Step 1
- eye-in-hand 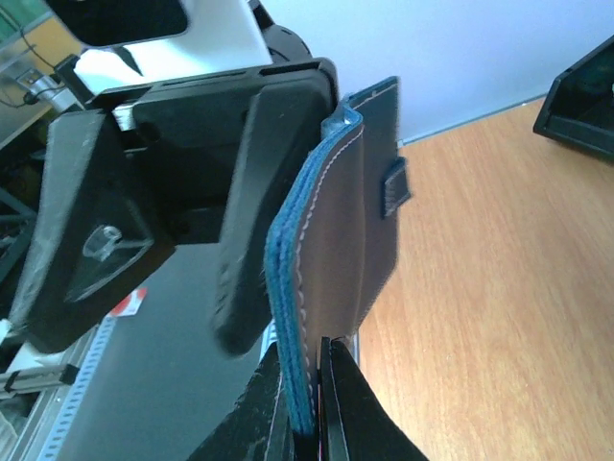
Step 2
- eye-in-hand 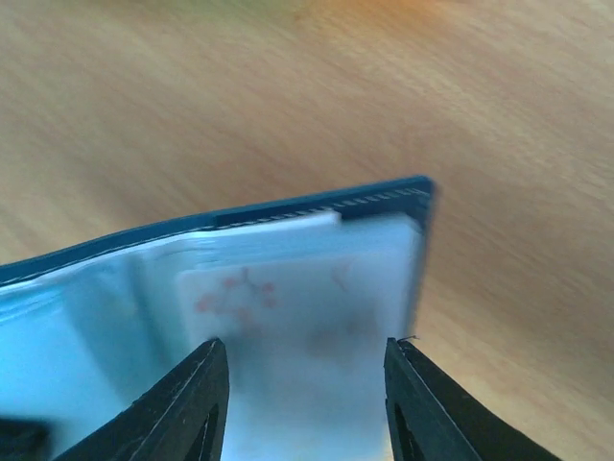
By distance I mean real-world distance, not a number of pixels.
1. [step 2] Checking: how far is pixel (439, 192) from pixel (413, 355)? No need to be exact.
19 cm
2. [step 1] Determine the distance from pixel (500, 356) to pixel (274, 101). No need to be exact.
36 cm
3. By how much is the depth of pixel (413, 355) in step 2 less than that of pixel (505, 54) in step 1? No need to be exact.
50 cm
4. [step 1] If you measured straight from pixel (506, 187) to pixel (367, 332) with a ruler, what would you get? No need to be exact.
26 cm
